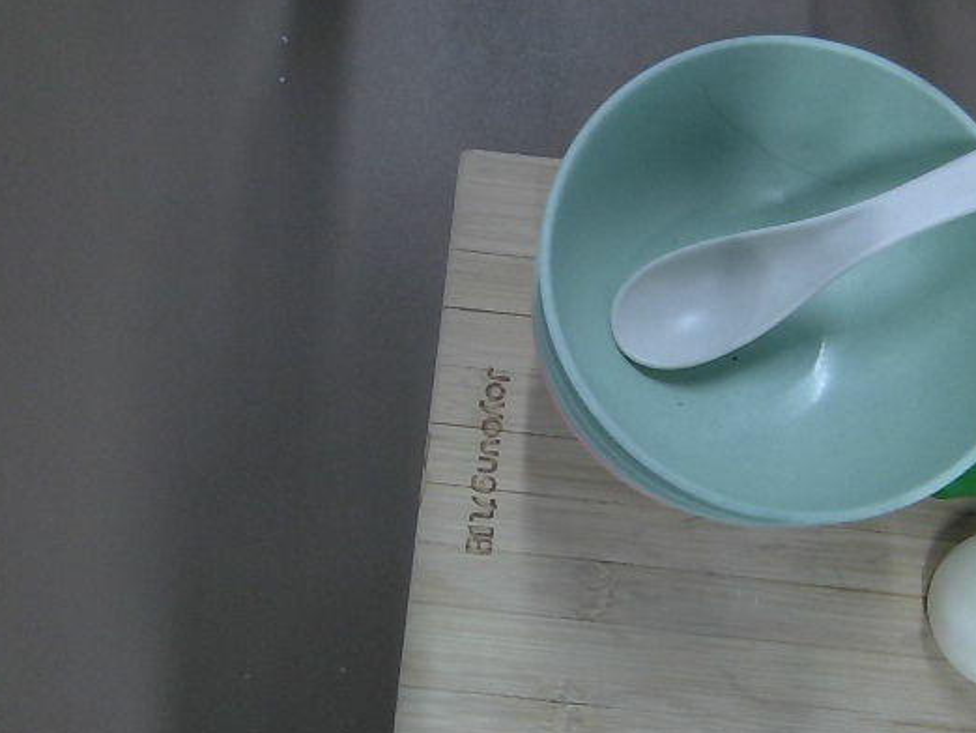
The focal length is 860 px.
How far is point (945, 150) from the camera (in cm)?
24.9
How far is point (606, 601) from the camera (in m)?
0.32
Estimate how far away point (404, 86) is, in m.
0.35
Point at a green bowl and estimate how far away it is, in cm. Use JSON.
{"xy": [846, 416], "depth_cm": 26.5}
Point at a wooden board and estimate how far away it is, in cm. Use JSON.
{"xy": [610, 644], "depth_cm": 32.3}
